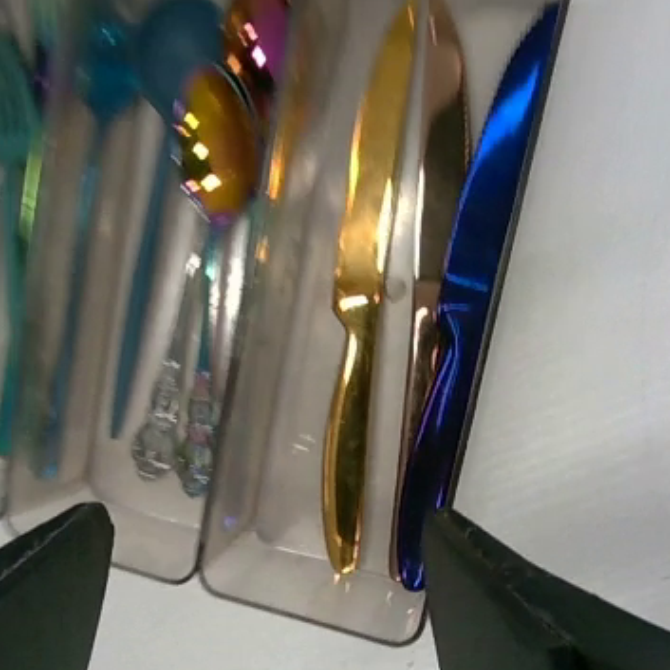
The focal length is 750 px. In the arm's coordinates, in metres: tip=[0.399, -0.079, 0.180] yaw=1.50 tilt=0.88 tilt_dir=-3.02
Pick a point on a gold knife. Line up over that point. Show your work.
Gold knife: pixel (365, 236)
Going straight down, the gripper lands at: (371, 470)
Gap right in the image ≈ -0.002 m
Gap up in the image ≈ 0.094 m
Image right, in the arm's axes = (cos(yaw), sin(yaw)) = (cos(1.50), sin(1.50)) = (0.071, 0.997)
Image up, in the arm's axes = (-sin(yaw), cos(yaw)) = (-0.997, 0.071)
Move = gap right · image right + gap up · image up = -0.002 · (0.071, 0.997) + 0.094 · (-0.997, 0.071) = (-0.094, 0.005) m
Goal = tip + move = (0.399, -0.079) + (-0.094, 0.005) = (0.305, -0.074) m
Length of the move = √((-0.094)² + 0.005²) = 0.094 m
Lined up already (within 0.02 m)? 0.094 ≥ 0.02, so no
